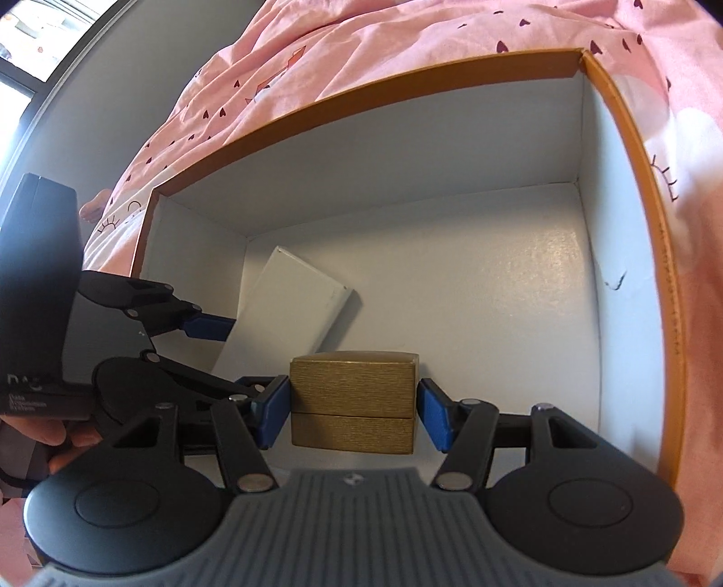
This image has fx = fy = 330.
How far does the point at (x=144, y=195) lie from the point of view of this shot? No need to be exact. 16 in
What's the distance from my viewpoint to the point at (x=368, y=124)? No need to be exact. 6 in
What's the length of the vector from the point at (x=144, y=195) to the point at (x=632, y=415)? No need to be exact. 22 in
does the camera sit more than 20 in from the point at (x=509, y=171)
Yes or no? no
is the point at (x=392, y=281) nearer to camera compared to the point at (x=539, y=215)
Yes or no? no
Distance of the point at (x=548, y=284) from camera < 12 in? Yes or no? yes
